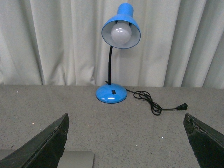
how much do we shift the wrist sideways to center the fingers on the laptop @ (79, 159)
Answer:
left: 3.6 in
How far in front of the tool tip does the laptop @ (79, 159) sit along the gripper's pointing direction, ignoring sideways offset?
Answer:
roughly 5.3 in
